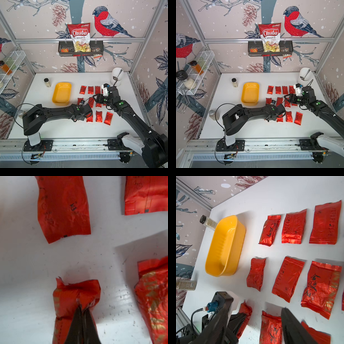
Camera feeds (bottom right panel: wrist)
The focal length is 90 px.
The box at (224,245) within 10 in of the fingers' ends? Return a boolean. false
